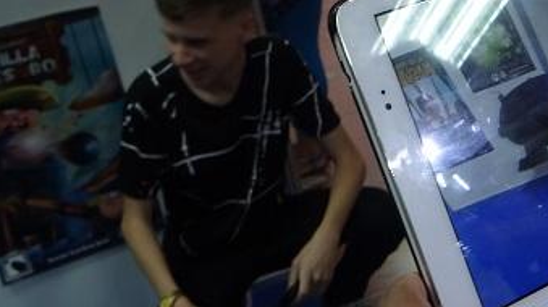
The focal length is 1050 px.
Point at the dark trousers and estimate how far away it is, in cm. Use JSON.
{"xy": [262, 259], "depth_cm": 251.1}
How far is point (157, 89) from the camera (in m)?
2.28
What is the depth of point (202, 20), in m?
2.19
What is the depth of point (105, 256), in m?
2.57
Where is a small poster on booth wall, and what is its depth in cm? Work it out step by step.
Location: (33, 134)
Endpoints: (10, 28), (59, 264)
Apparent size = √((59 − 10)² + (264 − 28)²) = 241 px
Real size ≈ 54.3 cm
Depth = focal length × real size / apparent size = 1050 × 54.3 / 241 = 236.6 cm
